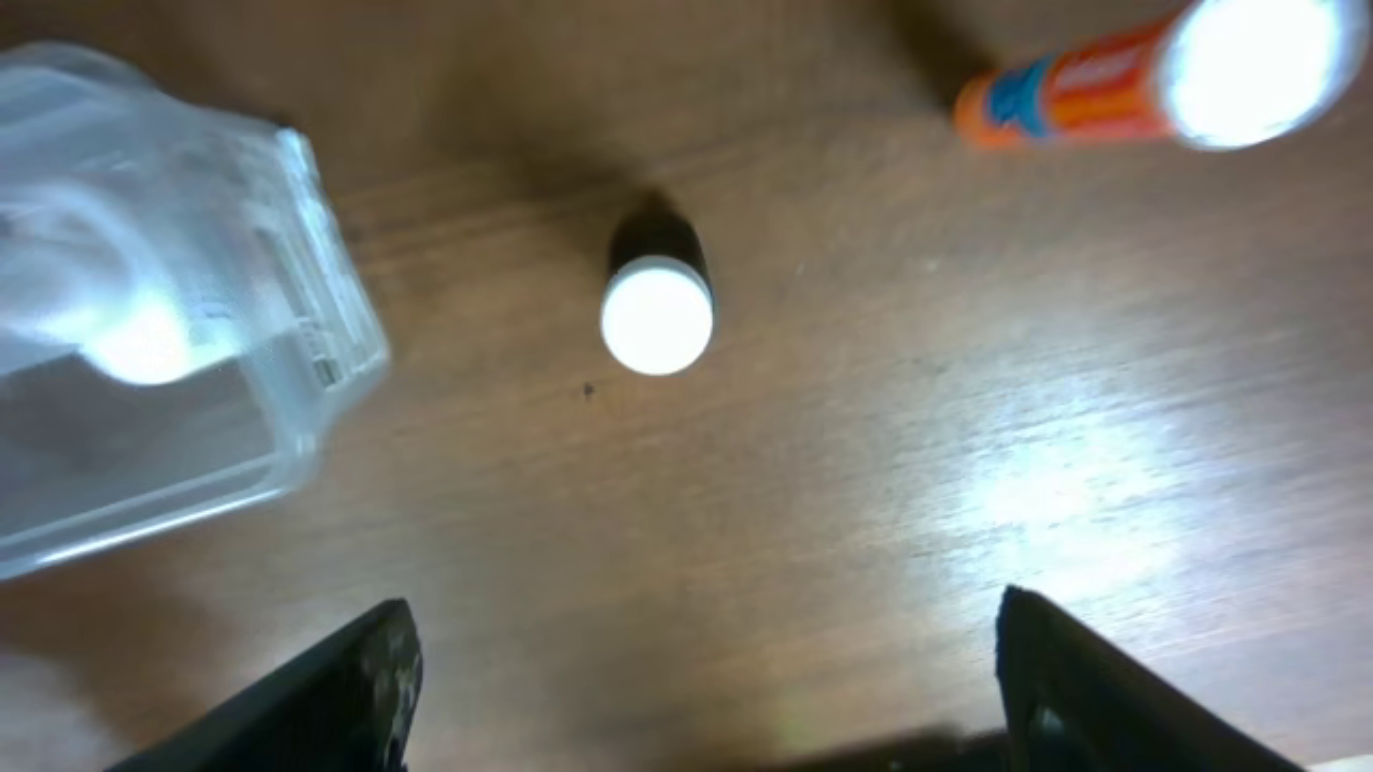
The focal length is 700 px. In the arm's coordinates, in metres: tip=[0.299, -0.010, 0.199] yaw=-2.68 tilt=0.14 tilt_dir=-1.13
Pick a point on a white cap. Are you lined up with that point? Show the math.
White cap: pixel (659, 307)
Going straight down, the gripper lands at: (681, 324)
Gap right in the image ≈ -0.005 m
Gap up in the image ≈ 0.027 m
Image right, in the arm's axes = (cos(yaw), sin(yaw)) = (cos(-2.68), sin(-2.68)) = (-0.895, -0.445)
Image up, in the arm's axes = (-sin(yaw), cos(yaw)) = (0.445, -0.895)
Move = gap right × image right + gap up × image up = -0.005 × (-0.895, -0.445) + 0.027 × (0.445, -0.895) = (0.016, -0.022) m
New position = tip + move = (0.299, -0.010) + (0.016, -0.022) = (0.315, -0.032) m
Length of the move = √(0.016² + (-0.022)²) = 0.027 m
Lined up (within 0.02 m)? 0.027 ≥ 0.02, so no
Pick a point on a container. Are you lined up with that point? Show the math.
Container: pixel (194, 342)
Going straight down, the gripper lands at: (681, 324)
Gap right in the image ≈ -0.147 m
Gap up in the image ≈ 0.013 m (as if seen from straight overhead; perspective puts the point's pixel below the landing spot)
Image right, in the arm's axes = (cos(yaw), sin(yaw)) = (cos(-2.68), sin(-2.68)) = (-0.895, -0.445)
Image up, in the arm's axes = (-sin(yaw), cos(yaw)) = (0.445, -0.895)
Move = gap right × image right + gap up × image up = -0.147 × (-0.895, -0.445) + 0.013 × (0.445, -0.895) = (0.137, 0.054) m
New position = tip + move = (0.299, -0.010) + (0.137, 0.054) = (0.436, 0.044) m
Length of the move = √(0.137² + 0.054²) = 0.147 m
Lined up (within 0.02 m)? 0.147 ≥ 0.02, so no
